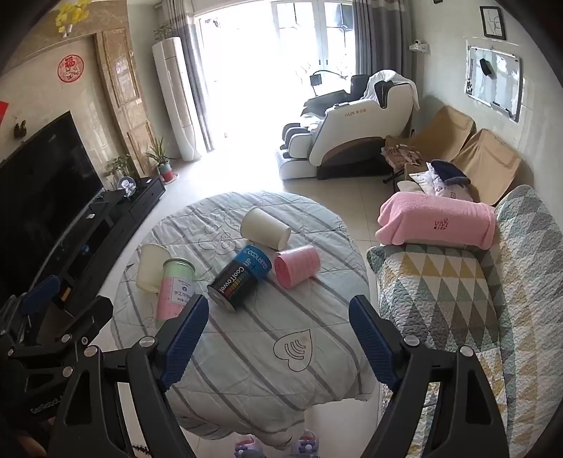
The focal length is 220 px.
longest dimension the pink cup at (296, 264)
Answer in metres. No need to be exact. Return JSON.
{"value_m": 0.08}

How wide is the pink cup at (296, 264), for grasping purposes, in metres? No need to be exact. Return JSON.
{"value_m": 0.06}

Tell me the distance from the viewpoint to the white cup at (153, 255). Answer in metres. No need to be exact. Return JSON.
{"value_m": 0.40}

